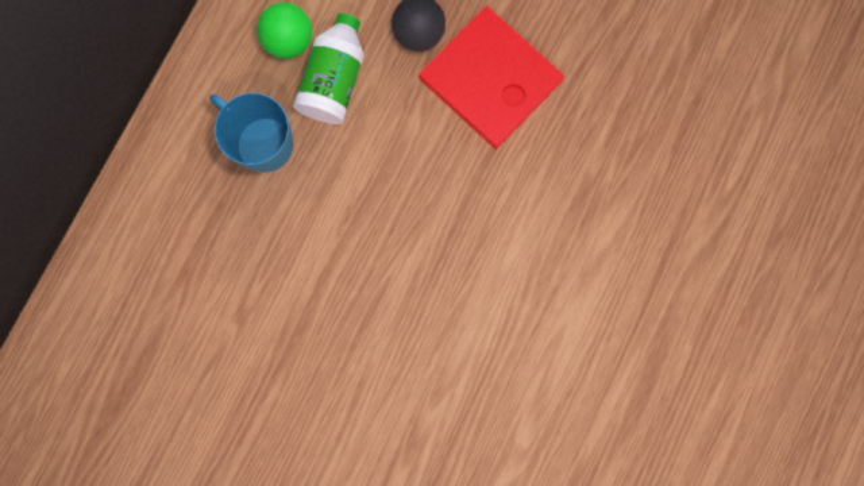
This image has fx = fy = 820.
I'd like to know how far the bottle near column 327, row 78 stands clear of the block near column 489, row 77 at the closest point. 7 centimetres.
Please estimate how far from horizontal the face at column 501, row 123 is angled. 0 degrees.
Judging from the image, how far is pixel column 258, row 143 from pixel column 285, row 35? 14 centimetres.
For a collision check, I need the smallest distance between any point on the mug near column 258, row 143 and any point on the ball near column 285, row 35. 6 centimetres.
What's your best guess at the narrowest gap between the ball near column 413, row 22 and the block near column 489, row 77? 1 centimetre.
